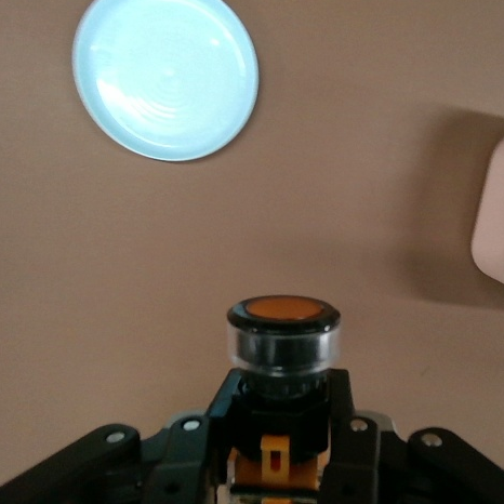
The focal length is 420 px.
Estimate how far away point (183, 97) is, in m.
0.46
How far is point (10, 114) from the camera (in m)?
0.43
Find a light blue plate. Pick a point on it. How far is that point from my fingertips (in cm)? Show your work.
Where the fingertips would meet: pixel (286, 407), depth ≈ 16.4 cm
Light blue plate: pixel (166, 68), depth ≈ 45.1 cm
Ahead = object depth - fingertip depth = 45.1 - 16.4 = 28.7 cm
Right of the fingertips ≈ -14.9 cm
Down from the fingertips ≈ -25.8 cm
Distance = √(ahead² + right² + down²) = √(28.7² + (-14.9)² + (-25.8)²) = 41.4 cm
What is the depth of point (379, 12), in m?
0.49
